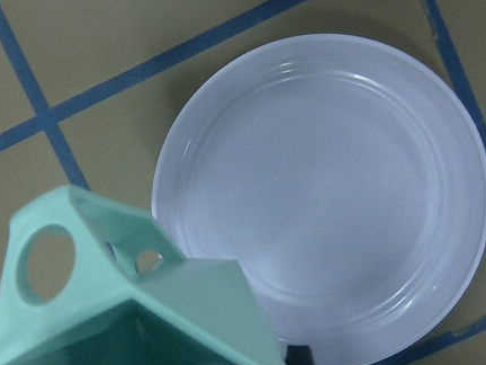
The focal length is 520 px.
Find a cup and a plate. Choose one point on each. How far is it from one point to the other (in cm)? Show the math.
Cup: at (128, 352), depth ~ 22.0 cm
Plate: at (348, 224), depth ~ 33.2 cm
Offset across the image ~ 12.5 cm
Depth offset = 33.2 - 22.0 = 11.2 cm
Distance = sqrt(offset across the image**2 + depth offset**2) = sqrt(12.5**2 + 11.2**2) = 16.8 cm
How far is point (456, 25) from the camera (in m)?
0.318
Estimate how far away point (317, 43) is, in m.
0.299
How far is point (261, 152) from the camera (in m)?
0.326
